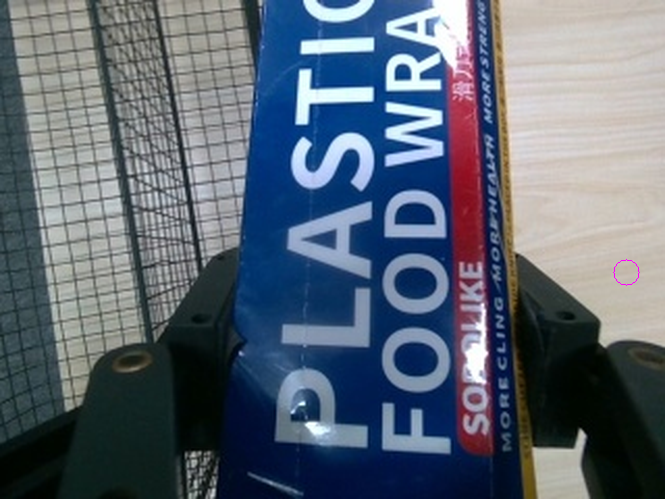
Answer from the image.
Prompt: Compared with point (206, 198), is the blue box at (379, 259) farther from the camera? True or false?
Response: False

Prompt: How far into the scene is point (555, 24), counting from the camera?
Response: 37 cm

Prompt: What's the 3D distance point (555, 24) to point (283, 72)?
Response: 37 cm

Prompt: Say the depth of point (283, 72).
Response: 9 cm

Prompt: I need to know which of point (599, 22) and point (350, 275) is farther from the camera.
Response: Point (599, 22)

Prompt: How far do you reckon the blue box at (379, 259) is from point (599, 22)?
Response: 41 cm

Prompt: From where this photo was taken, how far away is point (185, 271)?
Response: 34 cm

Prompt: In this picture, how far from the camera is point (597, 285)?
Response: 38 cm

